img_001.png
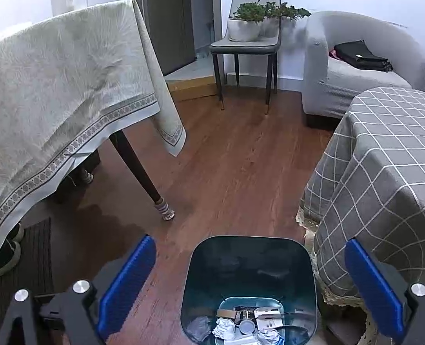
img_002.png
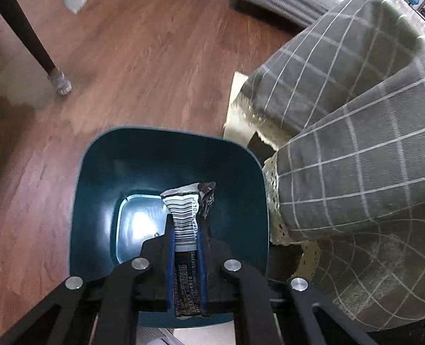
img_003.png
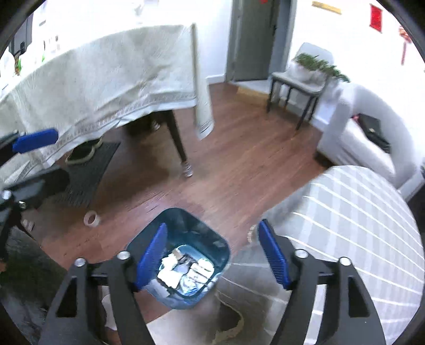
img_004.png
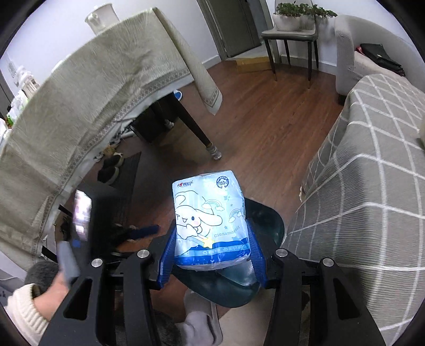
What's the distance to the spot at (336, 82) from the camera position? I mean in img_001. 1.001 metres
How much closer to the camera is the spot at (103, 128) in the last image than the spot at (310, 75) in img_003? 0.586 metres
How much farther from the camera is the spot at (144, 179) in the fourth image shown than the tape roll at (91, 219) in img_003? 0.272 metres
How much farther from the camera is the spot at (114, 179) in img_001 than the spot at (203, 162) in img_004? 0.269 metres
